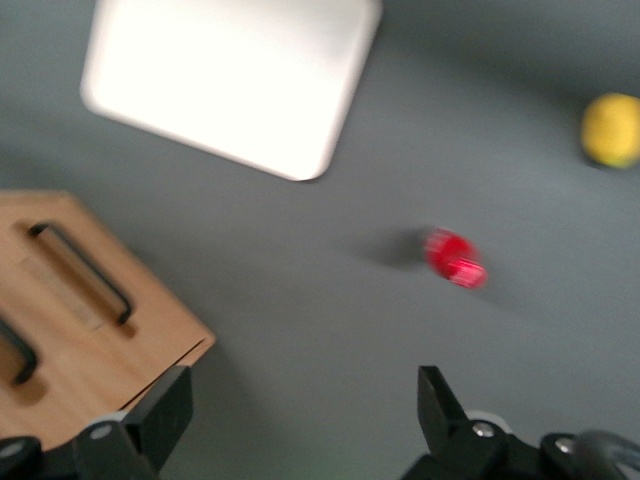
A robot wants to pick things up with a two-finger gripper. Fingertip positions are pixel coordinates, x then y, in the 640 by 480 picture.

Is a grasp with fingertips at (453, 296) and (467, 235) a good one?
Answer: Yes

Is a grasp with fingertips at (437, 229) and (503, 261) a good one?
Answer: No

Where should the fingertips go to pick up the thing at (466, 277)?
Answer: [[426, 248], [491, 280]]

